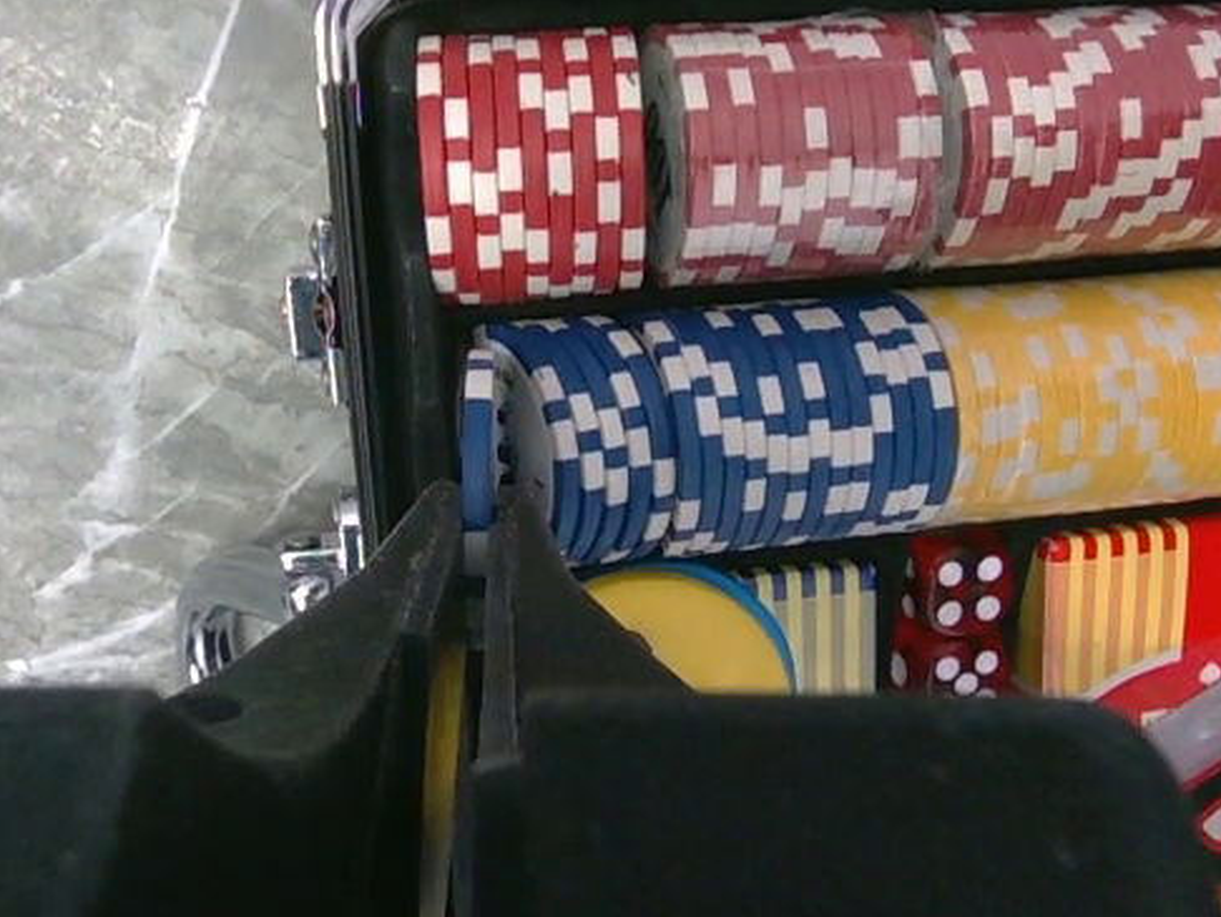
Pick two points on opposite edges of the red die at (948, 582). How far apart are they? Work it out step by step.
Actual span ≈ 1.9 cm
Edges: (908, 582), (1013, 582)
Span in the image = 1013 - 908 = 105 px
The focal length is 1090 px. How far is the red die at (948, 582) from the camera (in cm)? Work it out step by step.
Depth = focal length × actual span / span in the image = 1090 × 1.9 / 105 = 19.7 cm
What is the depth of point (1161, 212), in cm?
16.5
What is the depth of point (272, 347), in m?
0.20
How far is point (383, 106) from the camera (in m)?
0.15
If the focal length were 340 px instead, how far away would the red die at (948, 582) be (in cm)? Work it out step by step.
Depth = focal length × actual span / span in the image = 340 × 1.9 / 105 = 6.2 cm
